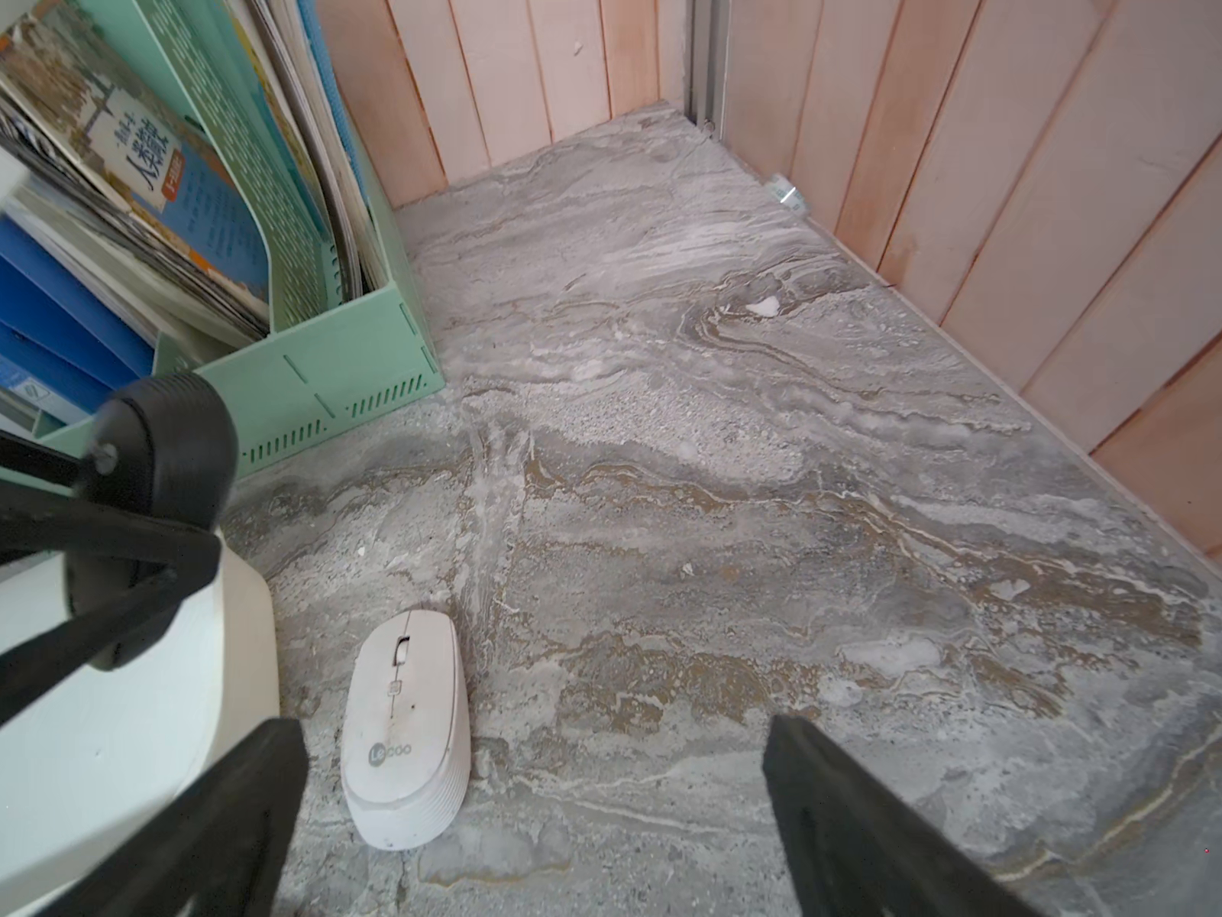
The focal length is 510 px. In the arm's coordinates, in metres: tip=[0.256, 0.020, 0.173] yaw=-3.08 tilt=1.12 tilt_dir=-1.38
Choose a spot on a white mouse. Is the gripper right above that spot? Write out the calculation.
White mouse: at (408, 733)
Going straight down, the gripper lands at: (633, 813)
Error right in the picture ~ -0.097 m
Error up in the picture ~ 0.027 m
Picture right, in the arm's axes = (cos(yaw), sin(yaw)) = (cos(-3.08), sin(-3.08)) = (-0.998, -0.062)
Picture up, in the arm's axes = (-sin(yaw), cos(yaw)) = (0.062, -0.998)
Move = error right * picture right + error up * picture up = -0.097 * (-0.998, -0.062) + 0.027 * (0.062, -0.998) = (0.098, -0.021) m
Goal = tip + move = (0.256, 0.020) + (0.098, -0.021) = (0.354, -0.001) m
Distance to move = sqrt(0.098**2 + (-0.021)**2) = 0.100 m
Lined up (within 0.02 m)? 0.100 >= 0.02, so no
